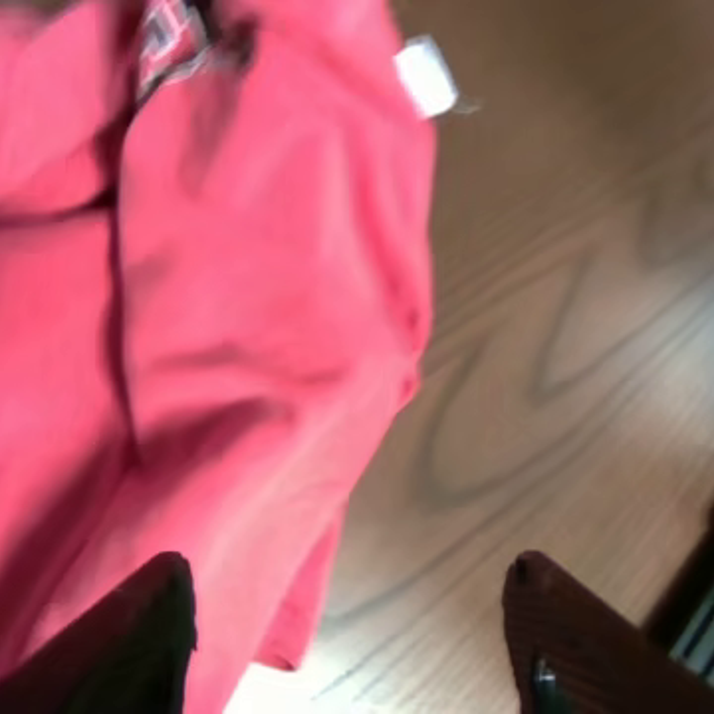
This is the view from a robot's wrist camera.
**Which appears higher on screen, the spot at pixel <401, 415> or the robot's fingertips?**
the spot at pixel <401, 415>

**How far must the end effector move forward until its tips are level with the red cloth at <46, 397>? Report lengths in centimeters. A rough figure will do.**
15

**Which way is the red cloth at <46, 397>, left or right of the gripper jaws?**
left

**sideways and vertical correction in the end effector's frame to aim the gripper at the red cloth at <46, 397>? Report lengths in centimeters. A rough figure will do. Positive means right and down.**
-12, 5

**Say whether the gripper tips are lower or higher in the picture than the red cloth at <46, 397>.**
lower

